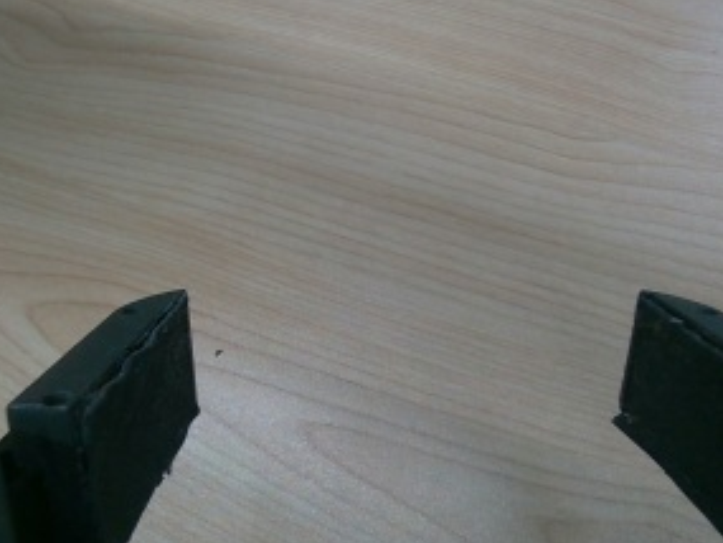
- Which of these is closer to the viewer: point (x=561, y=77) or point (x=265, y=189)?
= point (x=265, y=189)
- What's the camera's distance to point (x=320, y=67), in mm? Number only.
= 214
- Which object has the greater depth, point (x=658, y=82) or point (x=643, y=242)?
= point (x=658, y=82)
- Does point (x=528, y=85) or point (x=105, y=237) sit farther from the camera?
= point (x=528, y=85)
